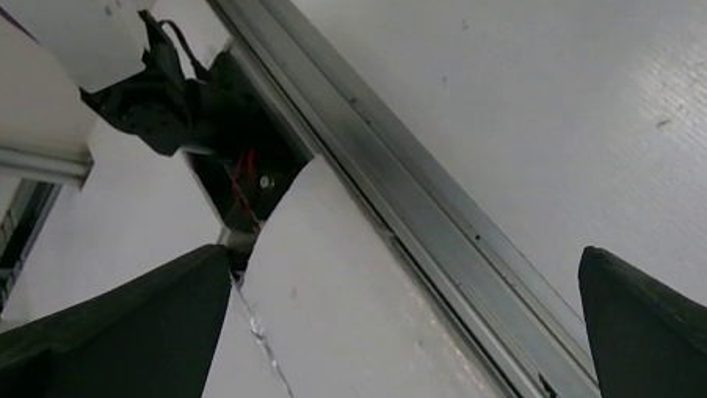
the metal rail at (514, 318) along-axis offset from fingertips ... 94 millimetres
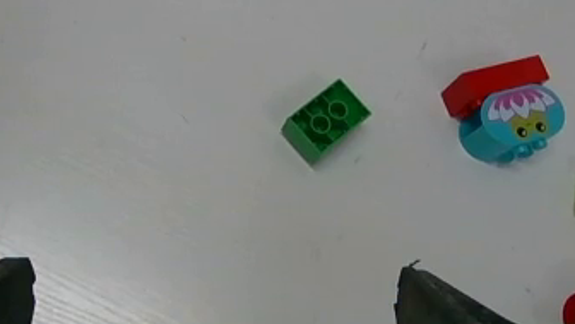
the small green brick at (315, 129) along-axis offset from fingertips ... 229 millimetres
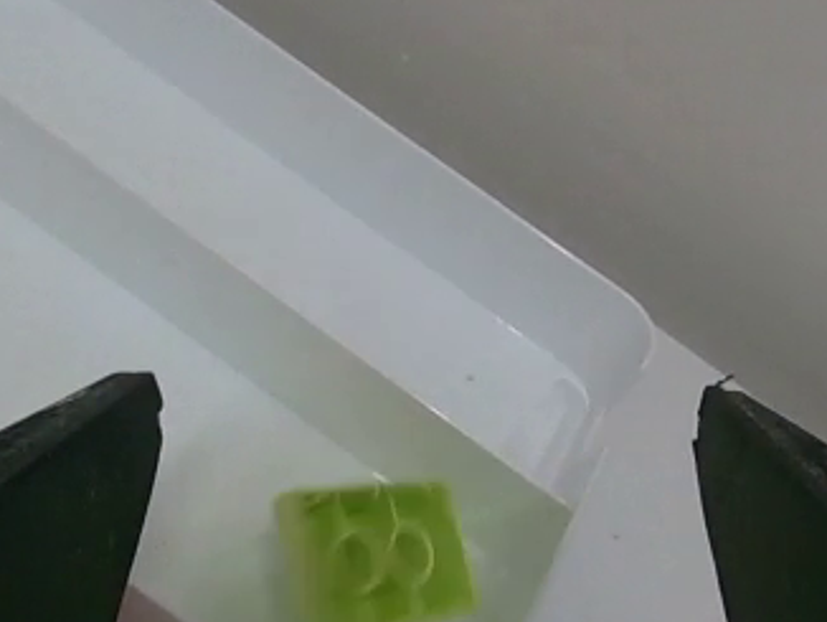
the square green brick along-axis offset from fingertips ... 10 millimetres
